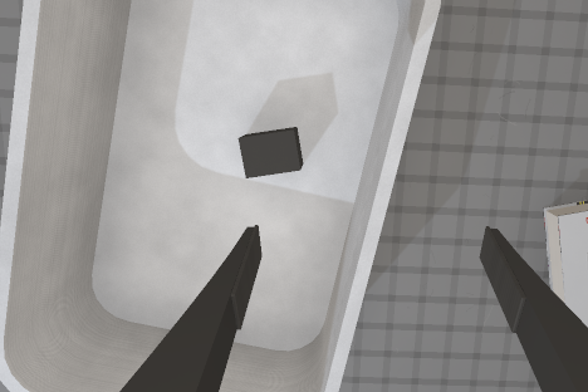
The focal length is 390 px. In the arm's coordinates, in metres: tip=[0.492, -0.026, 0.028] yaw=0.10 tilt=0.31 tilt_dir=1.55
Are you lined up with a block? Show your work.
Block: at (270, 152)
Where the gripper would land: (355, 183)
Gap right in the picture ≈ -0.053 m
Gap up in the picture ≈ 0.024 m
Picture right, in the arm's axes = (cos(yaw), sin(yaw)) = (cos(0.10), sin(0.10)) = (0.995, 0.100)
Picture up, in the arm's axes = (-sin(yaw), cos(yaw)) = (-0.100, 0.995)
Move = gap right * picture right + gap up * picture up = -0.053 * (0.995, 0.100) + 0.024 * (-0.100, 0.995) = (-0.055, 0.019) m
New position = tip + move = (0.492, -0.026) + (-0.055, 0.019) = (0.437, -0.007) m
Length of the move = sqrt((-0.055)^2 + 0.019^2) = 0.058 m
Lined up (within 0.02 m)? 0.058 >= 0.02, so no
